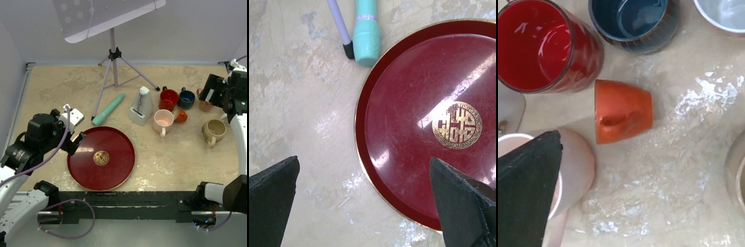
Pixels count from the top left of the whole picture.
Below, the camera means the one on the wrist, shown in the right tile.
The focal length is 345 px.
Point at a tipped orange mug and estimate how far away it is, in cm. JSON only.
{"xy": [623, 110], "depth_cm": 29.5}
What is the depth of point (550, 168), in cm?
13.3
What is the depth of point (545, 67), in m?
0.392
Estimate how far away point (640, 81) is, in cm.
37.6
